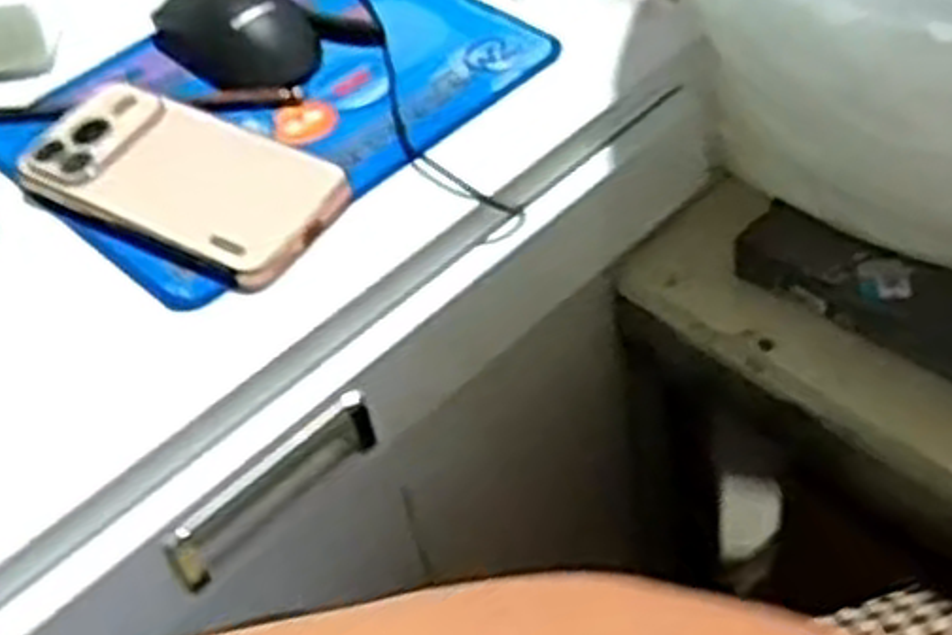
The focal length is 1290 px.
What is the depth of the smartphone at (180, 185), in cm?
63.6
